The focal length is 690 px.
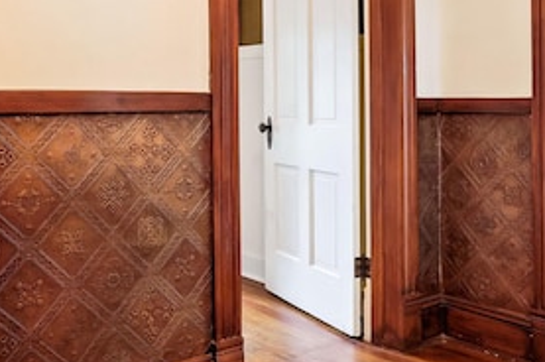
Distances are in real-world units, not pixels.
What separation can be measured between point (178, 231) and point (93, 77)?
57 cm

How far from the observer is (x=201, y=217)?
232cm

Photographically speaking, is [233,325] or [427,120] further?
[427,120]

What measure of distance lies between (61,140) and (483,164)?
1.84 m

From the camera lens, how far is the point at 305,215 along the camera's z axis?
3490 mm

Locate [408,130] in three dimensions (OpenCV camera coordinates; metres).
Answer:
(0.58, -0.22, 2.97)

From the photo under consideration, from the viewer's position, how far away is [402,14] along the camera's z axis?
9.58ft

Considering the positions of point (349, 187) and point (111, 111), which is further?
point (349, 187)

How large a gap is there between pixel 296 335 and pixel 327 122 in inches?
39.4

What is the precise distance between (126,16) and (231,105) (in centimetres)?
47

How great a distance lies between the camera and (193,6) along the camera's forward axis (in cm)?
224

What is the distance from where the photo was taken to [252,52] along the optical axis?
159 inches

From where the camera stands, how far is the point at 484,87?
2.98 m

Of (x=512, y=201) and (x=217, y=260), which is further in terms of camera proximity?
(x=512, y=201)

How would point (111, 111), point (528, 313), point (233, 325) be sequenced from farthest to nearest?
point (528, 313)
point (233, 325)
point (111, 111)

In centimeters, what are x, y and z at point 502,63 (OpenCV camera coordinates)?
(97, -50, 291)

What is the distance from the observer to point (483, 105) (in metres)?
2.98

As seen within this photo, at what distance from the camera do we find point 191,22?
88.4 inches

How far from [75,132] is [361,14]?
1.59 metres

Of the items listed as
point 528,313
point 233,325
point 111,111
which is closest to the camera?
point 111,111

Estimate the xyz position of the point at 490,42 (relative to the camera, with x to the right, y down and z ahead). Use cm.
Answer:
(93, -60, 295)

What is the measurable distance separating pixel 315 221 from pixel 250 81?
1071mm

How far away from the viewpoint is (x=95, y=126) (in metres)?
2.04
